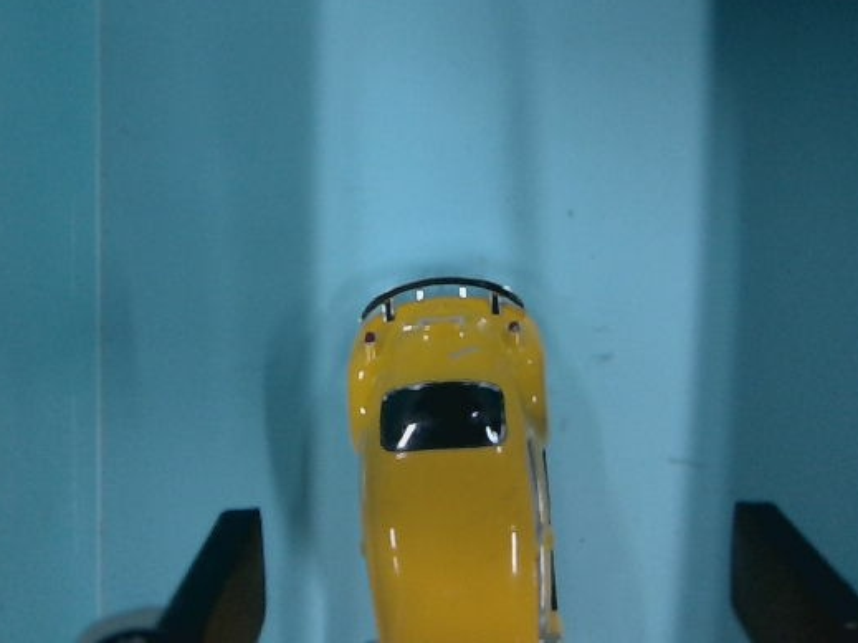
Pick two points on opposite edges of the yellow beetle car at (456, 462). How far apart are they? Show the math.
Actual size ~ 4.2 cm
Opposite edges: (361, 468), (544, 457)
Apparent size = sqrt((544 - 361)**2 + (468 - 457)**2) = 183 px
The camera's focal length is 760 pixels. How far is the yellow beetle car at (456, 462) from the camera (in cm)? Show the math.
Depth = focal length * actual size / apparent size = 760 * 4.2 / 183 = 17.4 cm
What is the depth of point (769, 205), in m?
0.19
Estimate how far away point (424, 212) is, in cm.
19.6
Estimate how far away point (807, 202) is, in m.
0.19
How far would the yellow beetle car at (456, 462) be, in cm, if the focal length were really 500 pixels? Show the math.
Depth = focal length * actual size / apparent size = 500 * 4.2 / 183 = 11.5 cm
